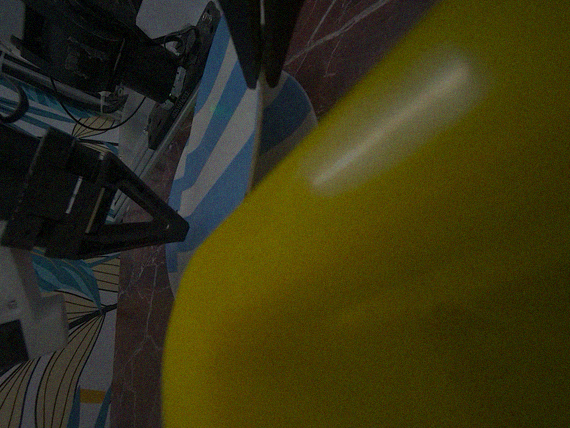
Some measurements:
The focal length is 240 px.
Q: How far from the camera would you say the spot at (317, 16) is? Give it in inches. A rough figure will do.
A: 7 inches
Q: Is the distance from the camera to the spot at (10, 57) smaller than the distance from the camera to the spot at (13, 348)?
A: no
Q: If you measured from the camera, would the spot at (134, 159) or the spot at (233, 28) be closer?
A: the spot at (233, 28)
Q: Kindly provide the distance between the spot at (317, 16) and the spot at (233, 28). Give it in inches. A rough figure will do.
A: 6 inches
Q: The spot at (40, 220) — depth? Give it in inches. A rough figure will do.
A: 5 inches
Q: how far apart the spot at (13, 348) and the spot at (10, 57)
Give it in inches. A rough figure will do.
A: 24 inches
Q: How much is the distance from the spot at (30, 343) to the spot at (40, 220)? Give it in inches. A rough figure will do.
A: 3 inches
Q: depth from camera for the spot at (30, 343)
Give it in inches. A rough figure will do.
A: 6 inches
